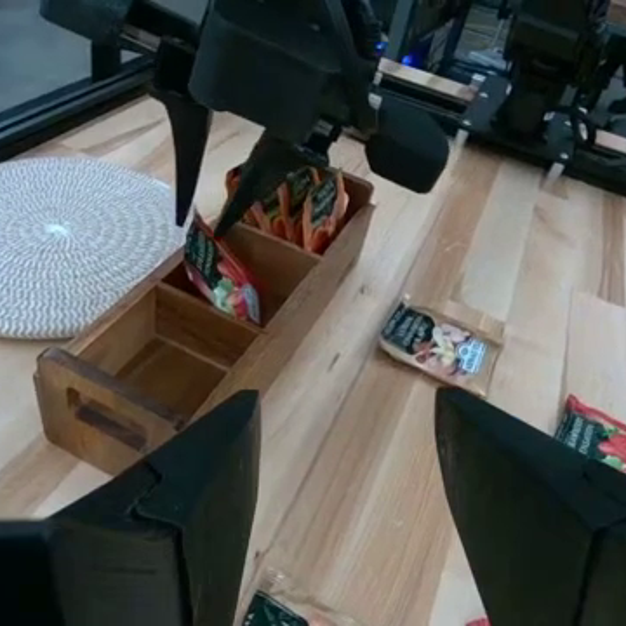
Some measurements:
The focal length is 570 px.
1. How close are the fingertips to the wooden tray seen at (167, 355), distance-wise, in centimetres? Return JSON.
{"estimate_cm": 23}
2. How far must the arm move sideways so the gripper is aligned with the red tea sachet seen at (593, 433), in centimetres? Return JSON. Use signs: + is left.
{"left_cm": -17}
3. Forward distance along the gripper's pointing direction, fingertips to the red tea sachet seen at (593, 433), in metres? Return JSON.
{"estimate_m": 0.20}
